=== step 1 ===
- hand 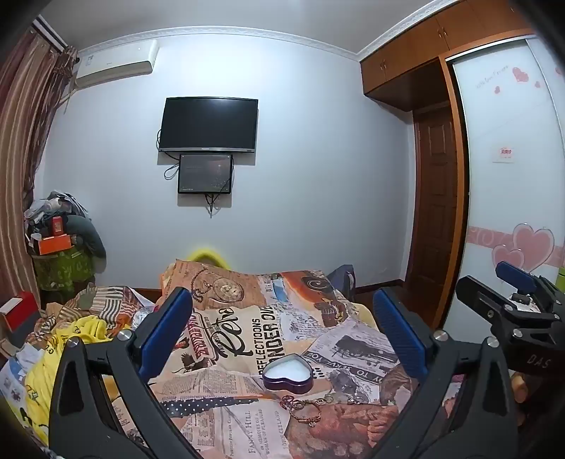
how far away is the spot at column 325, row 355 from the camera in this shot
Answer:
447 mm
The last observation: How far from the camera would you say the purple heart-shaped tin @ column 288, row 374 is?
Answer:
361 mm
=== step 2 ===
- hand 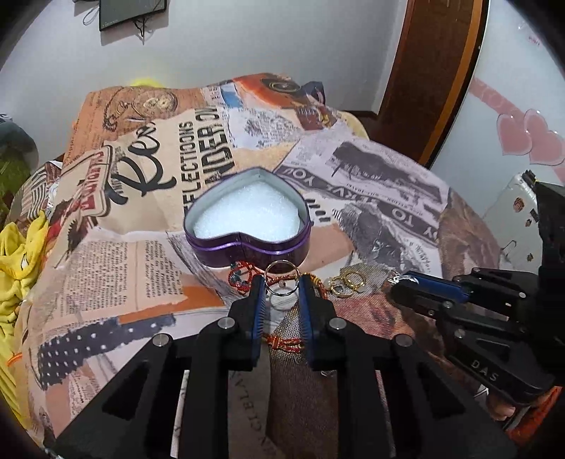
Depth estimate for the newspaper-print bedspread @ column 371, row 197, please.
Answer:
225 mm
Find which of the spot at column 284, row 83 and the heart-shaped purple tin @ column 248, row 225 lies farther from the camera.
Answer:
The spot at column 284, row 83
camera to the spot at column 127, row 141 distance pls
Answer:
332 mm
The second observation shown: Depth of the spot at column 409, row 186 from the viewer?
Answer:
248 mm
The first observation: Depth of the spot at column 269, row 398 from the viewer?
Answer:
294 mm
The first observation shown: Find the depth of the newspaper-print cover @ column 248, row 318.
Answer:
584 mm
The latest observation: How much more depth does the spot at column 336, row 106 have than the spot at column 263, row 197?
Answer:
1516 mm
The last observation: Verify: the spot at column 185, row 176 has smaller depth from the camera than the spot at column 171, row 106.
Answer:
Yes
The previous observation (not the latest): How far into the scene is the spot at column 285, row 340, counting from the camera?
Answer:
507 mm
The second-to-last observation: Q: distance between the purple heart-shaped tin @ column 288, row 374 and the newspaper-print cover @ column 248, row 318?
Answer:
252 mm
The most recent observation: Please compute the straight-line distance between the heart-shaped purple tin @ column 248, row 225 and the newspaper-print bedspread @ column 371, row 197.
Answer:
142 mm
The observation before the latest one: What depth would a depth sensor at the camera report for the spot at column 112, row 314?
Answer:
730 mm
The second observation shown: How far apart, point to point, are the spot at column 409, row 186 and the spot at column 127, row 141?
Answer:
504 mm
